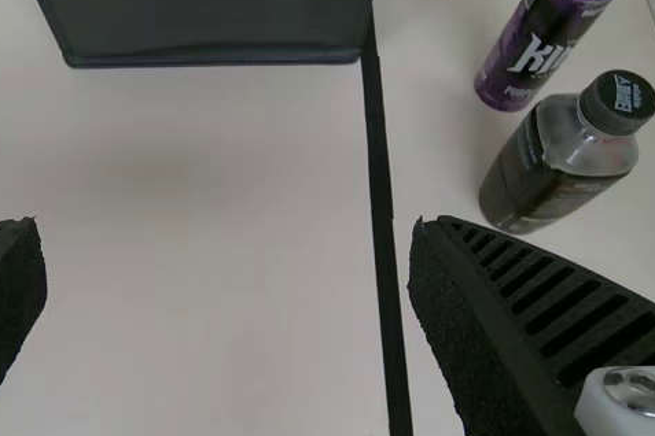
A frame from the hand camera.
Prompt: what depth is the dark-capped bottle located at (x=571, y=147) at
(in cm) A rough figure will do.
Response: 36 cm.

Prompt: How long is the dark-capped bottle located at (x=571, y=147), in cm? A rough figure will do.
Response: Around 16 cm long.

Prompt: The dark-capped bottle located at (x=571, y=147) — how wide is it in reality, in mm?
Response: 76 mm

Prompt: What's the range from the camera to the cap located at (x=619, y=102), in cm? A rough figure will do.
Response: The depth is 33 cm.

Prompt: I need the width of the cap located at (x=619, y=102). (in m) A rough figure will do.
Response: I'd say 0.04 m.

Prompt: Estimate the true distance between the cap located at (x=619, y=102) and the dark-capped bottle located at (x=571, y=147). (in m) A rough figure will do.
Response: roughly 0.04 m

